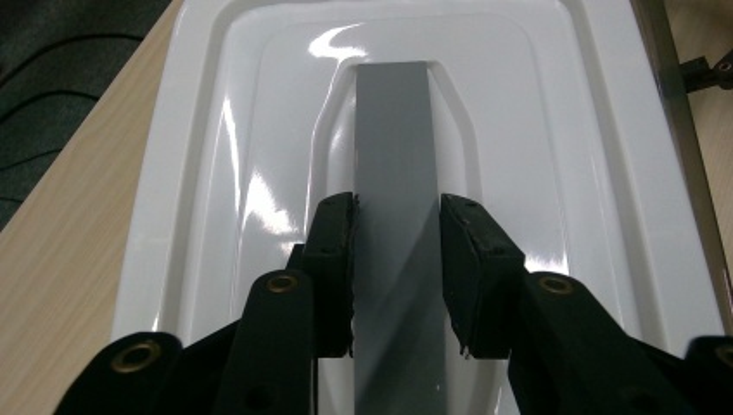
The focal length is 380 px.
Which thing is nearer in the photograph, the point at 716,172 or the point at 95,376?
the point at 95,376

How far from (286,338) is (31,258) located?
13.07 inches

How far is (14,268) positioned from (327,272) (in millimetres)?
332

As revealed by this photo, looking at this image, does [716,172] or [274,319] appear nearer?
[274,319]

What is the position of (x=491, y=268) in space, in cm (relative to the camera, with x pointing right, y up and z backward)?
(2.5, -1.2, -7.5)

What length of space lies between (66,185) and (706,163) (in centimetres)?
47.1

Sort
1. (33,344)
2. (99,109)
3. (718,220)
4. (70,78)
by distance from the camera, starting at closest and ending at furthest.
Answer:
(718,220), (33,344), (99,109), (70,78)

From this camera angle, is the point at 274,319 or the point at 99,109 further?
the point at 99,109

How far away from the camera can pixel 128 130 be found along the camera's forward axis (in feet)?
1.002

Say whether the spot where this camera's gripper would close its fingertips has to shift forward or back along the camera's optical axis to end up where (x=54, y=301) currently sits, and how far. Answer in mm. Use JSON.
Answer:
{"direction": "forward", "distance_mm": 158}

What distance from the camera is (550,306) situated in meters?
0.064

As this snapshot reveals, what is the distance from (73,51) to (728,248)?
5.054 ft

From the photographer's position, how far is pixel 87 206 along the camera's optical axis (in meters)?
0.290

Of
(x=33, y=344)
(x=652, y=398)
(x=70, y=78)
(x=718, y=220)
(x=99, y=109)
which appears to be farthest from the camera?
(x=70, y=78)

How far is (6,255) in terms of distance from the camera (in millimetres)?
286

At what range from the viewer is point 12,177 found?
1.045m

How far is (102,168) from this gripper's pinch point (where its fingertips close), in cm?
29.0

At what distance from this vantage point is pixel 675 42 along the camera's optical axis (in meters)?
0.272

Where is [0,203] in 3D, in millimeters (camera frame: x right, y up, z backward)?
(-1006, 12, -1026)

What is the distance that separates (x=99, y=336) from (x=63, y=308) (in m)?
0.037

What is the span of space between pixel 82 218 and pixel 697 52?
0.471 m

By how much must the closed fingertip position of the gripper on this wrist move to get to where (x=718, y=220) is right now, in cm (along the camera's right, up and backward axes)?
(21.7, -0.1, -12.6)

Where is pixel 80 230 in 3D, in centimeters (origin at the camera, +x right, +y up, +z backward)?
(-21.9, -1.8, -28.5)

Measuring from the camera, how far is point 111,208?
287mm

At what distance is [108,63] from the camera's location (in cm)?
112.3

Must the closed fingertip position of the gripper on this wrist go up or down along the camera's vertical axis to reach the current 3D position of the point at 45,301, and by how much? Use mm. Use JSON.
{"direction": "down", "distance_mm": 61}

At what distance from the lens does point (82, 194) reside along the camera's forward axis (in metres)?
0.294
